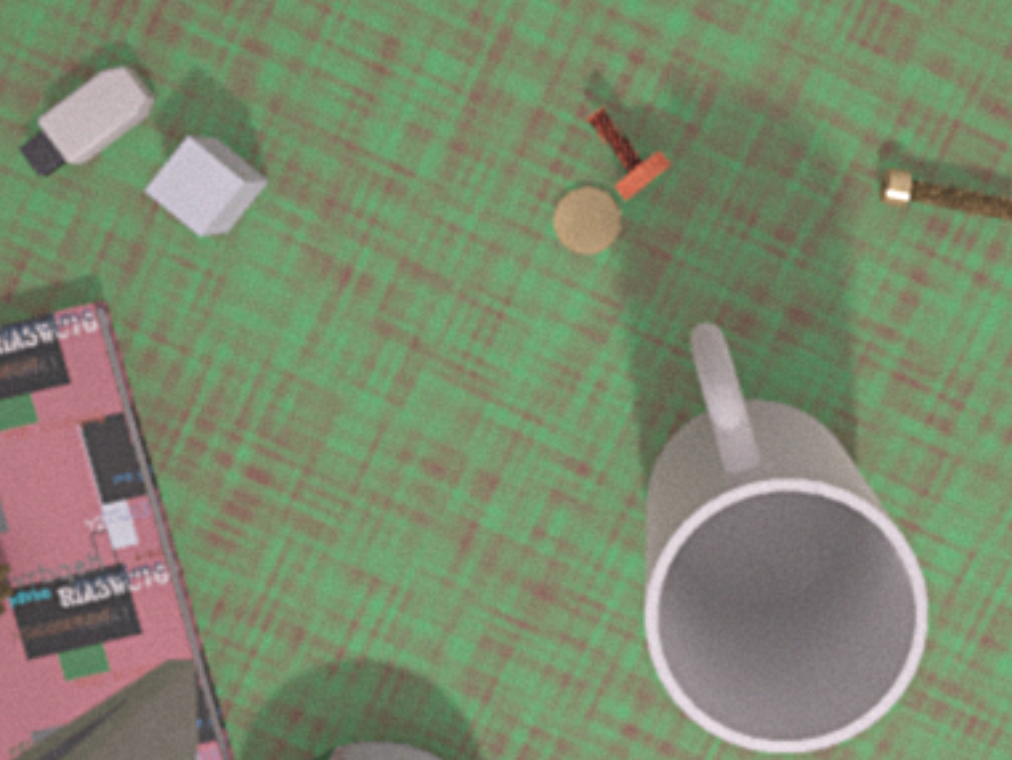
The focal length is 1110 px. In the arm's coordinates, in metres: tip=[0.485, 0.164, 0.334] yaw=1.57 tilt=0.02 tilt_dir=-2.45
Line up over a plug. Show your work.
Plug: pixel (88, 120)
Spot straight below the gripper: (647, 332)
Gap right in the image ≈ -0.185 m
Gap up in the image ≈ 0.070 m
Image right, in the arm's axes = (cos(yaw), sin(yaw)) = (cos(1.57), sin(1.57)) = (0.001, 1.000)
Image up, in the arm's axes = (-sin(yaw), cos(yaw)) = (-1.000, 0.001)
Move = gap right × image right + gap up × image up = -0.185 × (0.001, 1.000) + 0.070 × (-1.000, 0.001) = (-0.070, -0.185) m
Goal = tip + move = (0.485, 0.164) + (-0.070, -0.185) = (0.415, -0.021) m
Length of the move = √((-0.070)² + (-0.185)²) = 0.198 m
Lined up before moving (within 0.02 m)? 0.198 ≥ 0.02, so no
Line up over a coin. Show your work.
Coin: pixel (588, 221)
Spot straight below the gripper: (647, 332)
Gap right in the image ≈ -0.020 m
Gap up in the image ≈ 0.038 m
Image right, in the arm's axes = (cos(yaw), sin(yaw)) = (cos(1.57), sin(1.57)) = (0.001, 1.000)
Image up, in the arm's axes = (-sin(yaw), cos(yaw)) = (-1.000, 0.001)
Move = gap right × image right + gap up × image up = -0.020 × (0.001, 1.000) + 0.038 × (-1.000, 0.001) = (-0.038, -0.020) m
Goal = tip + move = (0.485, 0.164) + (-0.038, -0.020) = (0.447, 0.144) m
Length of the move = √((-0.038)² + (-0.020)²) = 0.043 m
Lined up before moving (within 0.02 m)? 0.043 ≥ 0.02, so no
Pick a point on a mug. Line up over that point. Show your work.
Mug: pixel (774, 575)
Spot straight below the gripper: (647, 332)
Gap right in the image ≈ 0.045 m
Gap up in the image ≈ -0.084 m
Image right, in the arm's axes = (cos(yaw), sin(yaw)) = (cos(1.57), sin(1.57)) = (0.001, 1.000)
Image up, in the arm's axes = (-sin(yaw), cos(yaw)) = (-1.000, 0.001)
Move = gap right × image right + gap up × image up = 0.045 × (0.001, 1.000) + (-0.084) × (-1.000, 0.001) = (0.084, 0.045) m
Goal = tip + move = (0.485, 0.164) + (0.084, 0.045) = (0.569, 0.209) m
Length of the move = √(0.084² + 0.045²) = 0.095 m
Lined up before moving (within 0.02 m)? 0.095 ≥ 0.02, so no
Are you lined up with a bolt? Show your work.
Bolt: pixel (628, 155)
Spot straight below the gripper: (647, 332)
Gap right in the image ≈ -0.007 m
Gap up in the image ≈ 0.061 m
Image right, in the arm's axes = (cos(yaw), sin(yaw)) = (cos(1.57), sin(1.57)) = (0.001, 1.000)
Image up, in the arm's axes = (-sin(yaw), cos(yaw)) = (-1.000, 0.001)
Move = gap right × image right + gap up × image up = -0.007 × (0.001, 1.000) + 0.061 × (-1.000, 0.001) = (-0.061, -0.007) m
Goal = tip + move = (0.485, 0.164) + (-0.061, -0.007) = (0.424, 0.157) m
Length of the move = √((-0.061)² + (-0.007)²) = 0.061 m
Lined up (within 0.02 m)? 0.061 ≥ 0.02, so no
